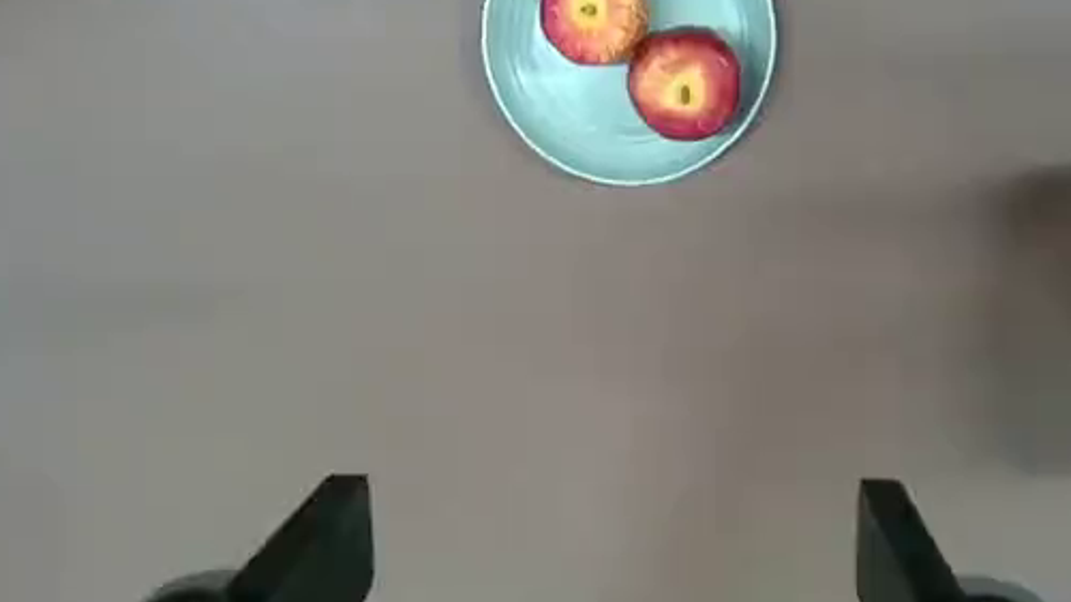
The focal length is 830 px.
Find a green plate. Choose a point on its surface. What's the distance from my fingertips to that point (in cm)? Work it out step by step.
Where the fingertips would meet: pixel (619, 491), depth: about 15.6 cm
Green plate: pixel (570, 112), depth: about 58.9 cm
Forward = object depth - fingertip depth = 58.9 - 15.6 = 43.3 cm
Right of the fingertips: about -5.7 cm
Down from the fingertips: about -12.8 cm
Distance = sqrt(forward^2 + right^2 + down^2) = sqrt(43.3^2 + (-5.7)^2 + (-12.8)^2) = 45.5 cm
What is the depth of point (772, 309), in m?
0.632
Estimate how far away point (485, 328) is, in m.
0.640
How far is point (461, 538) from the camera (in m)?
0.687
